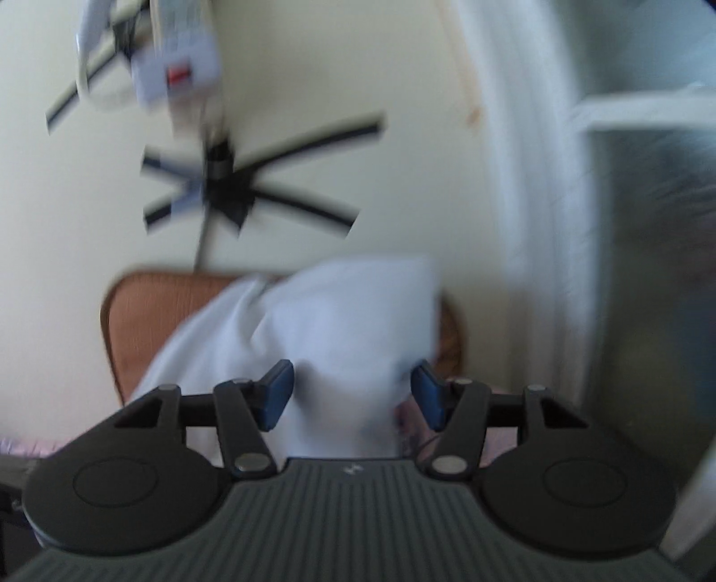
Query: If I'm looking through this camera, how far away is the point at (477,409)? In cm, please. Return JSON.
Result: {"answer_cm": 7.7}
Query: Find the depth of the point at (226,154). In cm, please. Return JSON.
Result: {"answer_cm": 29.4}
Query: Tell me the distance between the camera and the point at (405,61). In cm, please. Return JSON.
Result: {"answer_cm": 29.0}
Query: Give me the range from the camera to the point at (338,88). In cm, please. Return JSON.
Result: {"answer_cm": 29.2}
Query: How far back from the lens is the point at (196,104)? In cm, please. Return JSON.
Result: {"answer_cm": 23.6}
Query: Measure the straight-line distance from the point at (405,61) to the point at (386,108). In cm, please. Return JSON.
Result: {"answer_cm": 6.1}
